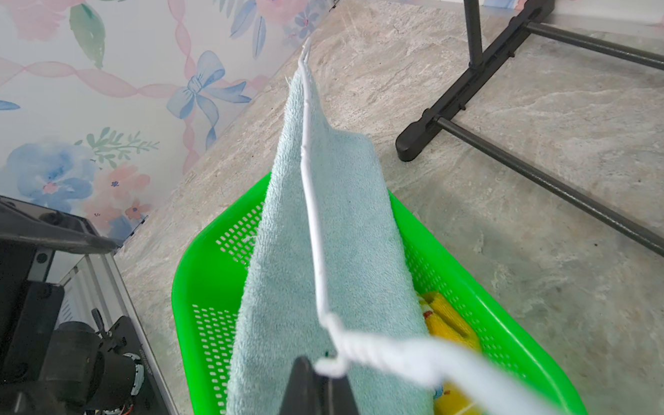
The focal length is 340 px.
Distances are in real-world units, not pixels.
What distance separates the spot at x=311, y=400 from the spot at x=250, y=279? 0.129 metres.
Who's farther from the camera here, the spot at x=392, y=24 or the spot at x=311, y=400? The spot at x=392, y=24.
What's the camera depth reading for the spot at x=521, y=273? 0.351 metres.
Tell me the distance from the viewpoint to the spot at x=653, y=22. 0.425 metres.
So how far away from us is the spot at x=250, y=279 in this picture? 0.200 metres.
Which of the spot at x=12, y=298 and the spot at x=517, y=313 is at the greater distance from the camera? The spot at x=517, y=313.
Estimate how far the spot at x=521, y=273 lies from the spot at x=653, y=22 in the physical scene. 0.368 metres.
